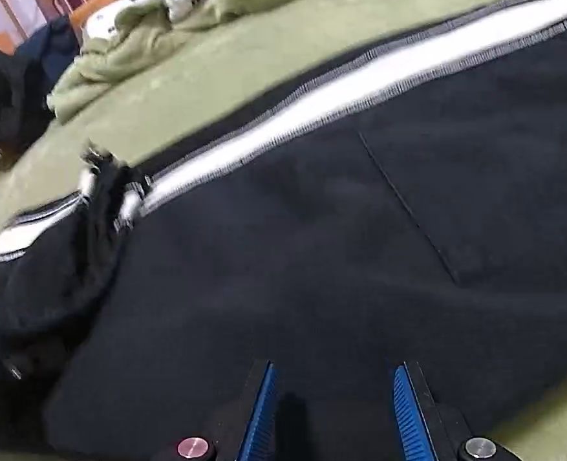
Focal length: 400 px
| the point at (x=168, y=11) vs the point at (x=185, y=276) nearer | the point at (x=185, y=276) |
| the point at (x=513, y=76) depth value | 0.208 meters |
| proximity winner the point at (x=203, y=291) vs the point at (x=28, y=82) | the point at (x=203, y=291) |
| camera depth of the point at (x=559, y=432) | 0.102 meters |
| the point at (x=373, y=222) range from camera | 0.175 meters |
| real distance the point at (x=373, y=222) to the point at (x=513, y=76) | 0.143 meters |
